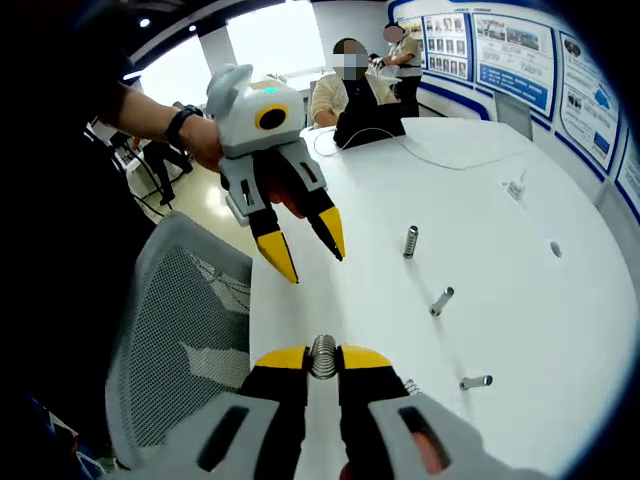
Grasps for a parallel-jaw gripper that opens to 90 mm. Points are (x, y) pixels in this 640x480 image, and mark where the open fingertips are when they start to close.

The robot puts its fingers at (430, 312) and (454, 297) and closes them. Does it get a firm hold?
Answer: Yes

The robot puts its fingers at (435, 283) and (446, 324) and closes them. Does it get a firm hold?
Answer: Yes

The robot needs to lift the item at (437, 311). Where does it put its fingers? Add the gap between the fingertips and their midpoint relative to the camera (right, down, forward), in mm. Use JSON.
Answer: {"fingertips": [[439, 290], [442, 315]], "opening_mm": 34, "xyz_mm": [140, 66, 218]}

